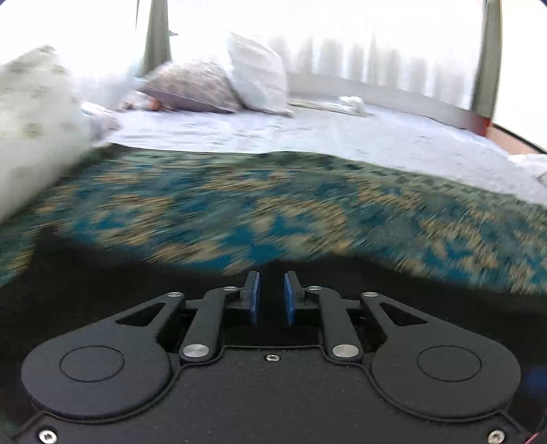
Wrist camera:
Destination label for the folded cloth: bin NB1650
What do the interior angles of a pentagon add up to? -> 540 degrees
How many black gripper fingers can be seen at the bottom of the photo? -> There are two black gripper fingers.
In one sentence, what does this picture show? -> A black two-fingered gripper is held over dark fabric lying on a patterned cover, with pale bedding and bright curtains in the background.
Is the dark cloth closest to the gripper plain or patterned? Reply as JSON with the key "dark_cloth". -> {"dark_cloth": "plain"}
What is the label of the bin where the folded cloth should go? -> The folded cloth should go in bin NB1650.
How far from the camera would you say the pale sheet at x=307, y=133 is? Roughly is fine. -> 680mm
